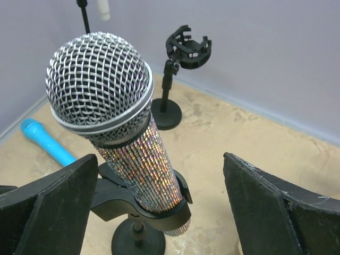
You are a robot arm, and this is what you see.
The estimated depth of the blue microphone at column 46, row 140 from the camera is 54.0 cm.
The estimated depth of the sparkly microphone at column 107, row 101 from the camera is 10.6 cm.
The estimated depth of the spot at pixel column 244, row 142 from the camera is 64.3 cm.
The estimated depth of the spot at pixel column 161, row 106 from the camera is 64.0 cm.
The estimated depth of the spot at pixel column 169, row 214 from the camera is 20.3 cm.
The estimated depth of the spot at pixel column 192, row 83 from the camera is 75.5 cm.
